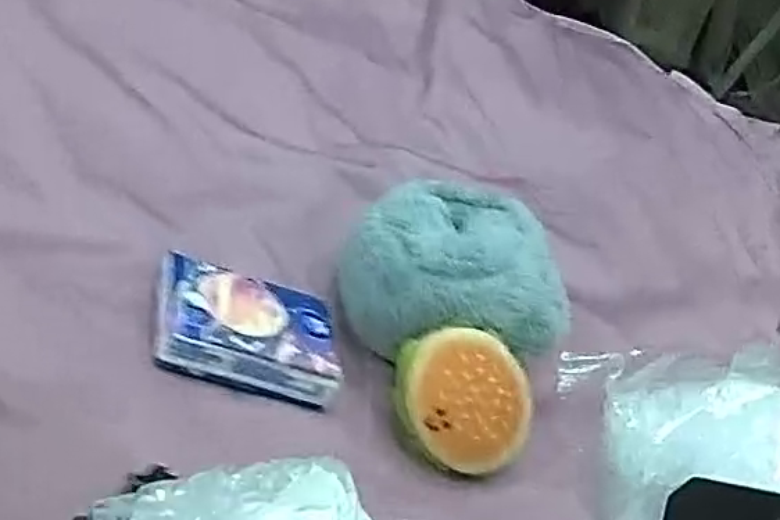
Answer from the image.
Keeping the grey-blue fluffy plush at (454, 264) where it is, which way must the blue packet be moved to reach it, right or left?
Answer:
right
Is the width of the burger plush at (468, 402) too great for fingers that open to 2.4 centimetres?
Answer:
Yes.
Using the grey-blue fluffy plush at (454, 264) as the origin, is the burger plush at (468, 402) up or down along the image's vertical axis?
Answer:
down
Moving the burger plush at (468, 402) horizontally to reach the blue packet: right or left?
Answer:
left
